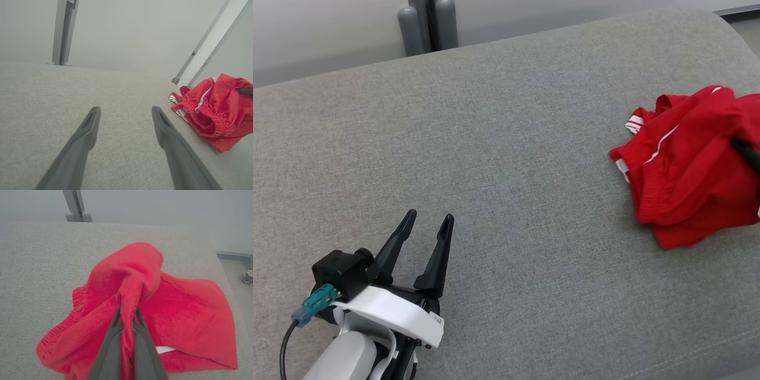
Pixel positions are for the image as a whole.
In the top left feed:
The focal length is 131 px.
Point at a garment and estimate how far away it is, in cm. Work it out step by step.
Position in the image: (220, 111)
Endpoints: (198, 133), (247, 80)
Apparent size = sqrt((247 - 198)**2 + (133 - 80)**2) = 72 px
True size ~ 16.0 cm
Depth = focal length * true size / apparent size = 131 * 16.0 / 72 = 29.1 cm
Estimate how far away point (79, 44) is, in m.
0.570
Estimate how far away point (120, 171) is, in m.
0.158
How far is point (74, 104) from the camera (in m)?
0.216
